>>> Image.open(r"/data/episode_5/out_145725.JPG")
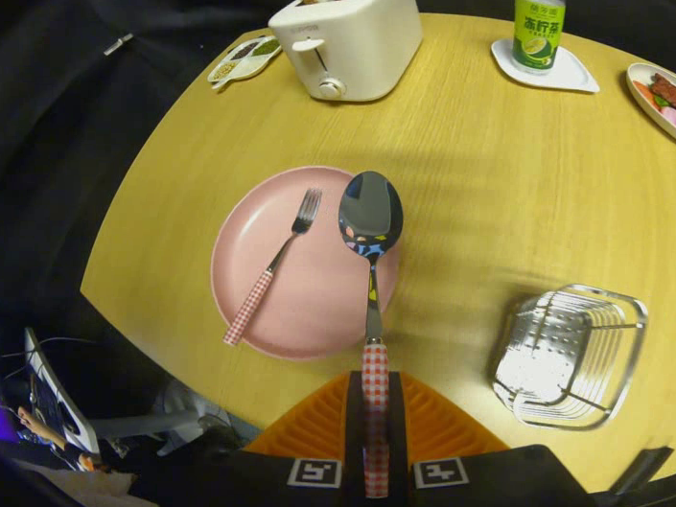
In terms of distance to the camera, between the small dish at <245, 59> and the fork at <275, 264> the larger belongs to the small dish.
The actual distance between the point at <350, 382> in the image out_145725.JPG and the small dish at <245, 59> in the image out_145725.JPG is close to 65 cm.
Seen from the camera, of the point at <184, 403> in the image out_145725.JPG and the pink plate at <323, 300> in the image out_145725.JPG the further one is the point at <184, 403> in the image out_145725.JPG.
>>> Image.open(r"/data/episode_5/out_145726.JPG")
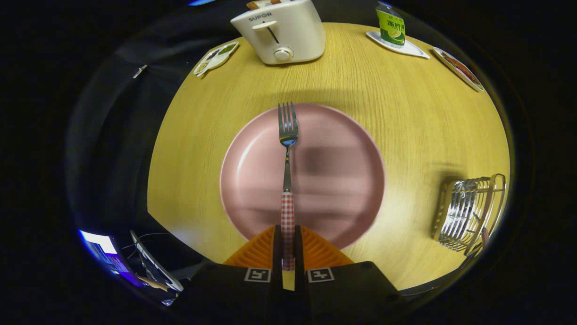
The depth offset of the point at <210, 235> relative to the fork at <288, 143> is 4 cm.
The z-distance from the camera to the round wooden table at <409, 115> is 16 cm.
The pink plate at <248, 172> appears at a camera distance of 21 cm.
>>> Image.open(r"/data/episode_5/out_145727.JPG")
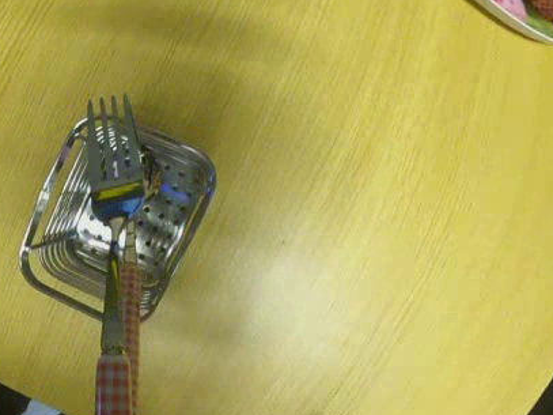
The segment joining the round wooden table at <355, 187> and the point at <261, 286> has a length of 11 cm.
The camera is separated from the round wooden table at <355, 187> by 32 cm.
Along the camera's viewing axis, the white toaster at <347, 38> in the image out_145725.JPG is 25 cm out.
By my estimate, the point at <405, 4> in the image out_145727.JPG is 33 cm from the camera.
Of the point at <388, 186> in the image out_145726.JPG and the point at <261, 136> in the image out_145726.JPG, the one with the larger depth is the point at <261, 136> in the image out_145726.JPG.
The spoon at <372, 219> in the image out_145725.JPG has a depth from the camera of 18 cm.
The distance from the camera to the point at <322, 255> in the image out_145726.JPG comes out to 9 cm.
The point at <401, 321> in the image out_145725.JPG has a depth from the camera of 27 cm.
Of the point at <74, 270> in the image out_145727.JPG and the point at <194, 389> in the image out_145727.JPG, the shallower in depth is the point at <74, 270> in the image out_145727.JPG.
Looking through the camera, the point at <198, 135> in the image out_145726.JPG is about 28 cm away.
